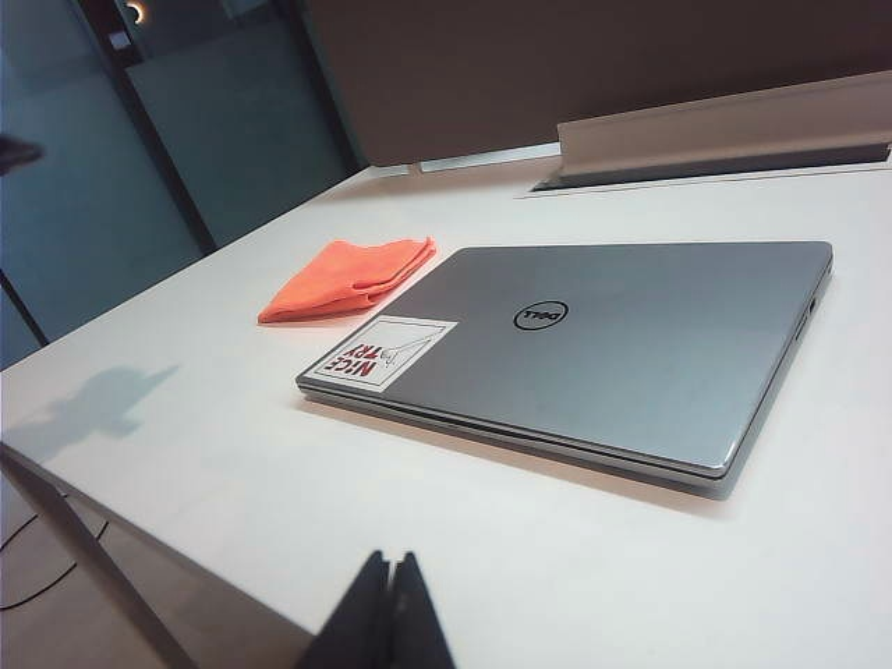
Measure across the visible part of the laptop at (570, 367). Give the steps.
Real size ≈ 33.1 cm
Edges: (302, 373), (785, 364)
Size in pixels = √((785 − 302)² + (373 − 364)²) = 483 px
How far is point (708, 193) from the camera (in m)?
0.614
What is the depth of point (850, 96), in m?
0.625
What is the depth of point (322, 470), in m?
0.405
